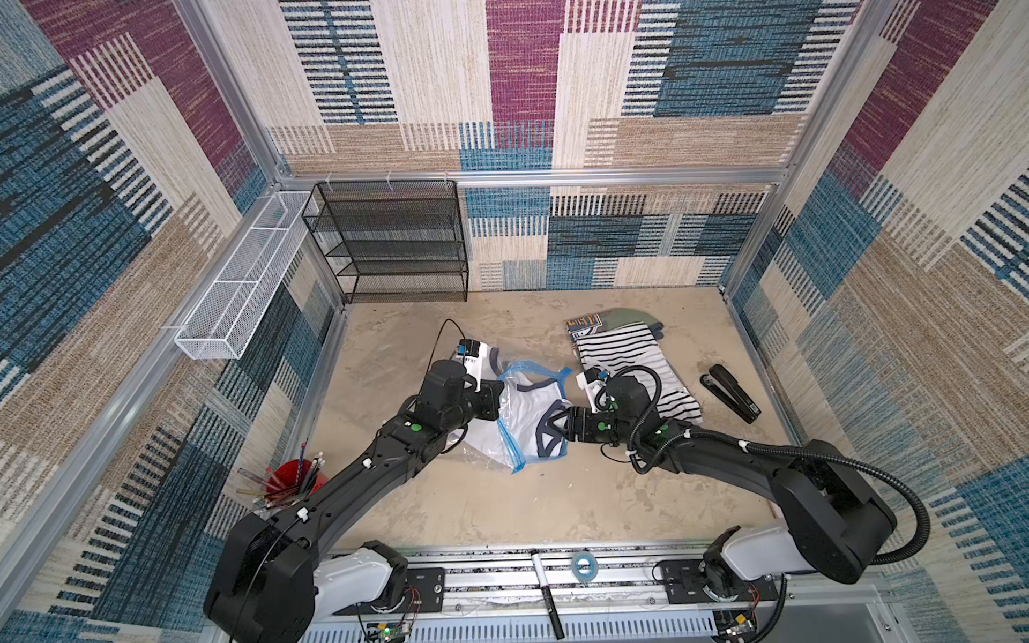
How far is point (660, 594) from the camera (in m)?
0.744
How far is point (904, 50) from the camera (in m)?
0.686
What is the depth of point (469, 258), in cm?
116.5
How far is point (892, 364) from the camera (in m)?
0.723
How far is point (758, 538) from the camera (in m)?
0.581
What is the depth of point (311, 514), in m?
0.449
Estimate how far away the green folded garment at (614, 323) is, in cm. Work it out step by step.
Physical size ≈ 26.5 cm
Opposite edges: (565, 322), (662, 324)
Size in pixels = sqrt((662 - 565)^2 + (324 - 322)^2) = 97 px
Focal length ≈ 410 px
Depth = focal length * physical size / size in pixels = 410 * 26.5 / 97 = 112.0 cm
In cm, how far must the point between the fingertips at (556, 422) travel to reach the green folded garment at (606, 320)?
38.1
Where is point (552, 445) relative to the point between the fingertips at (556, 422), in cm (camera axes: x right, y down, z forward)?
-0.6, 5.1, 0.8
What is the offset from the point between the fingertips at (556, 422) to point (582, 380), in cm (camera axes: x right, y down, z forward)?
5.1, -9.3, -3.8
